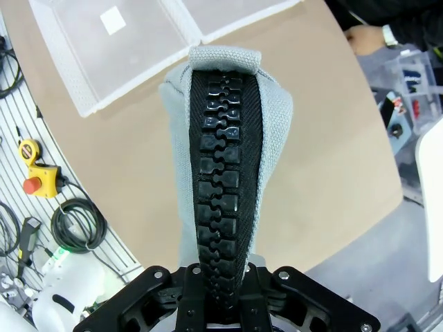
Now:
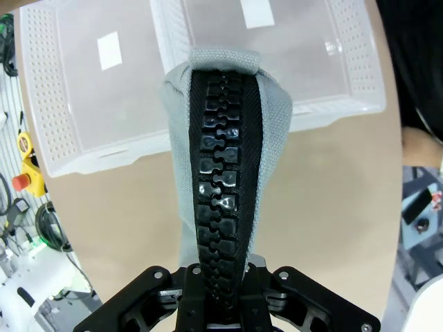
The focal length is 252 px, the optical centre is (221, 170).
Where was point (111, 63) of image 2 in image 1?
[116, 28]
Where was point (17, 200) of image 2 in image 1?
[27, 219]
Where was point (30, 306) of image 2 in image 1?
[71, 312]
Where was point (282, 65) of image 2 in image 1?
out of view
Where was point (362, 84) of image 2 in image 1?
out of view
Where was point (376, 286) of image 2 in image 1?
[378, 144]
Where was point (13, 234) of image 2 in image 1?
[30, 263]
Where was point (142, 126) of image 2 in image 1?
[153, 63]
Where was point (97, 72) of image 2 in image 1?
[104, 37]
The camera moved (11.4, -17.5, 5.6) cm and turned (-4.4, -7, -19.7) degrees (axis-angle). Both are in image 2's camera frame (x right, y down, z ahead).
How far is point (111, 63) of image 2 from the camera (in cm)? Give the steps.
Same point in image 1: (116, 28)
Lens distortion: too large to triangulate
Depth by eye ≈ 31.1 cm
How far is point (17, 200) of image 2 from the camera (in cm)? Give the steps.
Same point in image 1: (27, 219)
Lens distortion: too large to triangulate
Depth by eye ≈ 55.6 cm
